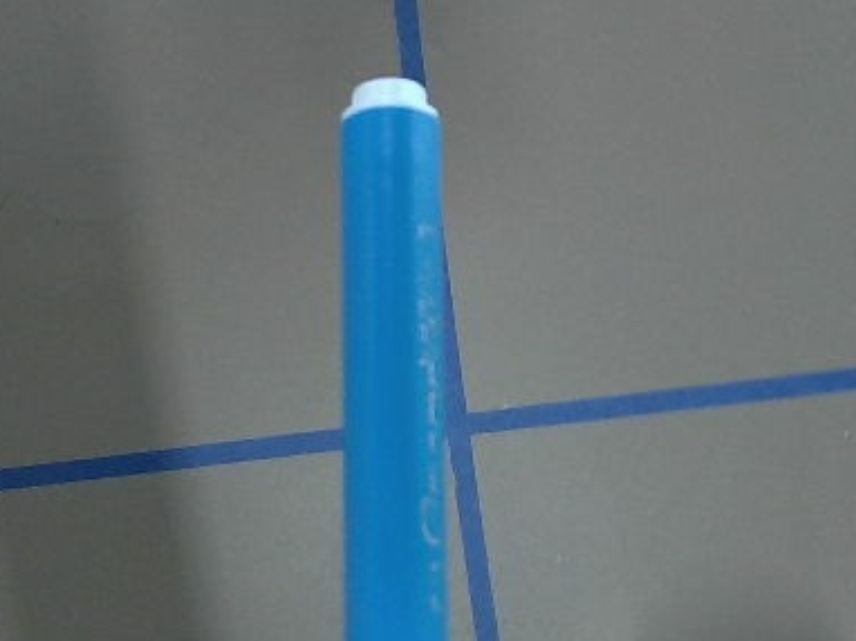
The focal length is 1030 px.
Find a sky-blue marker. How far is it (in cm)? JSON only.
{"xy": [393, 294], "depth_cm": 14.8}
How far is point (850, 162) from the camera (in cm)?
45.0
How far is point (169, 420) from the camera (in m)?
0.474
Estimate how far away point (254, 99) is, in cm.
46.4
